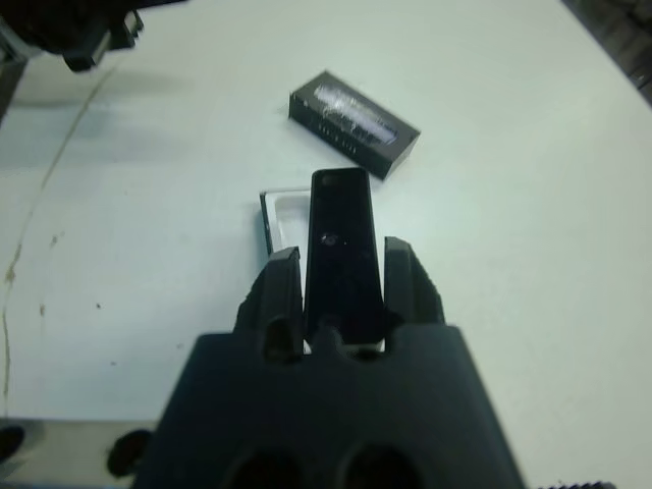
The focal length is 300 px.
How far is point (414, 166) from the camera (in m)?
0.291
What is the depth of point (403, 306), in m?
0.079
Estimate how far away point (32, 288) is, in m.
0.185
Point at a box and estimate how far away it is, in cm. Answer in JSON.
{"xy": [359, 127], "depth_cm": 26.4}
